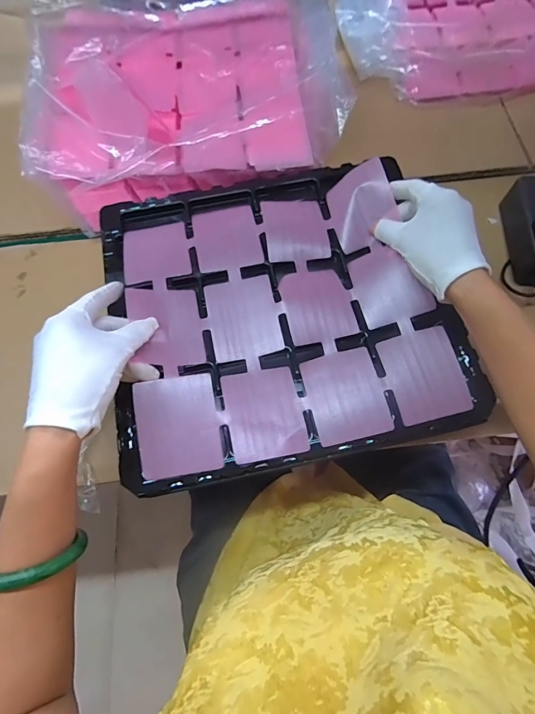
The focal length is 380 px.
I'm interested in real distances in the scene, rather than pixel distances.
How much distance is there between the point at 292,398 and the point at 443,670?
0.23m

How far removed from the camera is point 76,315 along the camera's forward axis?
0.32m

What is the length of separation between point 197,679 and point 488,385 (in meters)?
0.35

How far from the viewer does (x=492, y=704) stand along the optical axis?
0.556ft

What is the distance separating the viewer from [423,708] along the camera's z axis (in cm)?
16.9

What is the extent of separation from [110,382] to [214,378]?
0.11 meters

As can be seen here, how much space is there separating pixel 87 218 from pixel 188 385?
0.990ft

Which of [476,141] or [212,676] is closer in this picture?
[212,676]

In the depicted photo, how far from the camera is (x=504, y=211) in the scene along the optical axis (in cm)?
51.3

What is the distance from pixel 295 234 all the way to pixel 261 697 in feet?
1.33

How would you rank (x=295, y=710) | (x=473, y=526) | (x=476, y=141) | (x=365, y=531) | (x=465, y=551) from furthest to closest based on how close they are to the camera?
1. (x=476, y=141)
2. (x=473, y=526)
3. (x=365, y=531)
4. (x=465, y=551)
5. (x=295, y=710)

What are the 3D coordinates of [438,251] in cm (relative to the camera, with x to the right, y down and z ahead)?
(15.9, -9.8, 35.1)

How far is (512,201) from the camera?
499mm

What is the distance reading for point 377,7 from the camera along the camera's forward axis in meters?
0.62

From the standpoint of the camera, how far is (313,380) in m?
0.38

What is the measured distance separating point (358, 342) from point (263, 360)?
10.2cm

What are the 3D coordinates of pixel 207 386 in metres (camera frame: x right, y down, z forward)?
(-0.057, 0.028, 0.361)

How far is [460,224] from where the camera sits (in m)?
0.35

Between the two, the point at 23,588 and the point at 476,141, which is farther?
the point at 476,141

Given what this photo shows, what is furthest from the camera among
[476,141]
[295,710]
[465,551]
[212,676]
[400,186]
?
[476,141]

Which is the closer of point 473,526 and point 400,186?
point 400,186

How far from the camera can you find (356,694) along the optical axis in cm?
19.5

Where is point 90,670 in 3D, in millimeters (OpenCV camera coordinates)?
(-449, 795, 959)
